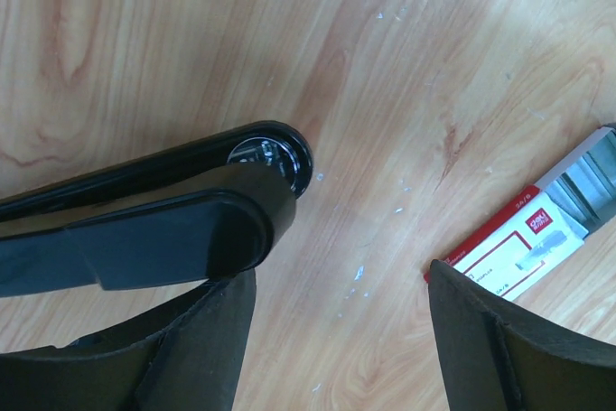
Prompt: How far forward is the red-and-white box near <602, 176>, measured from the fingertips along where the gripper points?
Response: 4.5 cm in the pointing direction.

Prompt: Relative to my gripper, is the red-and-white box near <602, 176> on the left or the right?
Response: Confirmed: right.

